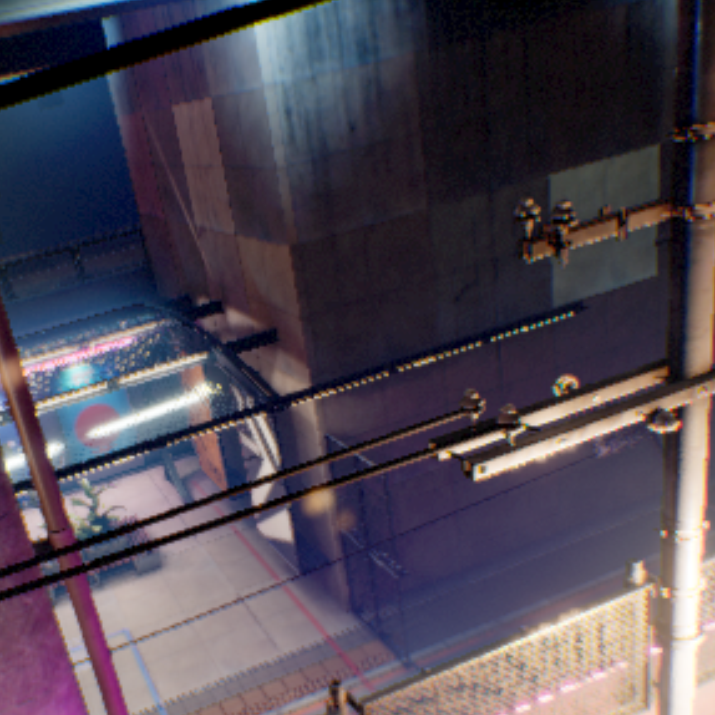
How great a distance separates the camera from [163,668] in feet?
58.4

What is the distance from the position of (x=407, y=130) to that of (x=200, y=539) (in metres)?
13.0

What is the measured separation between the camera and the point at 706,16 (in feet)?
14.1

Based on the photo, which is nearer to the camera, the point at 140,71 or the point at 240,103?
the point at 240,103

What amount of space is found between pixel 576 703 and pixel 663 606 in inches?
72.0

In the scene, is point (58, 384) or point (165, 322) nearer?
point (165, 322)

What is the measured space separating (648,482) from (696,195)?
20.0 metres

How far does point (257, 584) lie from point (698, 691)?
602 inches

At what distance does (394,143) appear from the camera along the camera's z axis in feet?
56.2

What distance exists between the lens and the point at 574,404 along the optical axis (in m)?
4.79

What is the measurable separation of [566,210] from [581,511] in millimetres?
19260

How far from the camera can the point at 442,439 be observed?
445 cm

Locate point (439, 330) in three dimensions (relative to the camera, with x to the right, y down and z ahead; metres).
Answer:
(1.65, -0.52, 18.75)

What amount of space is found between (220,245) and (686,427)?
1636 cm

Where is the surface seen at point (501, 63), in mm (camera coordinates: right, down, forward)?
(2671, -5836, 17947)

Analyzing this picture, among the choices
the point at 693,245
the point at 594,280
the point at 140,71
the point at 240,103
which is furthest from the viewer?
the point at 140,71

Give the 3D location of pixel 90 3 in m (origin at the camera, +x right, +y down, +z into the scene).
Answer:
(-4.61, -6.00, 13.68)

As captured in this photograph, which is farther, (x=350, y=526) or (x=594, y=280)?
(x=594, y=280)

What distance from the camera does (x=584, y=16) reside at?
18662mm

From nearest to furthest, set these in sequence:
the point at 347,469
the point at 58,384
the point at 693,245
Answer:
the point at 693,245
the point at 347,469
the point at 58,384

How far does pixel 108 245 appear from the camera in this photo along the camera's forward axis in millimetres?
42623

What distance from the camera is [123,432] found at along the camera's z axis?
2768cm

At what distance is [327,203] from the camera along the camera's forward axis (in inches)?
656
